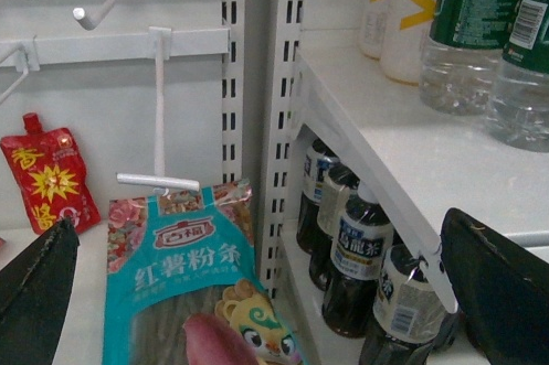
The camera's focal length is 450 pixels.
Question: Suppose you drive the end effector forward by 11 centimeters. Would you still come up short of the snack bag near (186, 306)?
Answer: yes

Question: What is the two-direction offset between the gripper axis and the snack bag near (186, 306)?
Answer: Move 37 millimeters to the left and 302 millimeters down.

